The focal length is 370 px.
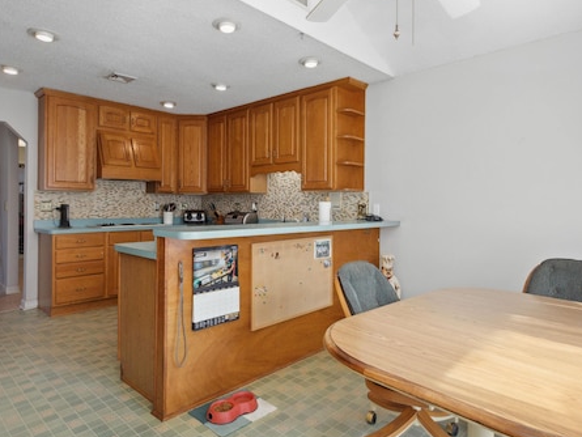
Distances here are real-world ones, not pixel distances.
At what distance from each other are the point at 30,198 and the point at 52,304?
1252 millimetres

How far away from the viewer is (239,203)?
5.39 metres

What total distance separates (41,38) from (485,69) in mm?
3546

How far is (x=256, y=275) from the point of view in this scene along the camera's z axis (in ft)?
8.39

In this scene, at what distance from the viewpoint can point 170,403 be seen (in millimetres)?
2136

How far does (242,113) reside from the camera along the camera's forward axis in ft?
15.6

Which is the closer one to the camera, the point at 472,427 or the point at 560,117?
the point at 472,427

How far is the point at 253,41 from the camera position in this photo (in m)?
2.83

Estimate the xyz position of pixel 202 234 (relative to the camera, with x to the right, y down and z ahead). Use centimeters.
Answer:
(-50, 9, 208)

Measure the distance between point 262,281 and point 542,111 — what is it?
2459mm

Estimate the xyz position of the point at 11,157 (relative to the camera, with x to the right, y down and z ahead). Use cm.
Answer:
(-393, -86, 515)

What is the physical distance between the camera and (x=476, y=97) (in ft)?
10.4

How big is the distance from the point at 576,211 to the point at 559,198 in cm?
14

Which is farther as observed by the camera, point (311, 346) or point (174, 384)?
point (311, 346)

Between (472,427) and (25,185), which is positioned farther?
(25,185)

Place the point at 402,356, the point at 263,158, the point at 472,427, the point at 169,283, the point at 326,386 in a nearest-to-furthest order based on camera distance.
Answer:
the point at 402,356
the point at 472,427
the point at 169,283
the point at 326,386
the point at 263,158

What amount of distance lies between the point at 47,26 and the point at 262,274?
2336 millimetres

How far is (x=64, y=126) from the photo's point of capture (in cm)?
417

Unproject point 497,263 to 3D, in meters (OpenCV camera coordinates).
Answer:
(1.69, 0.37, 3.10)

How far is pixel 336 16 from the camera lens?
2.92 metres

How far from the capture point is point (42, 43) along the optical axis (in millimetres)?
2881

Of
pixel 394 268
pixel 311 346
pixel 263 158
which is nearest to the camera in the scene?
pixel 311 346

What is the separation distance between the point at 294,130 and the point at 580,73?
2.50m
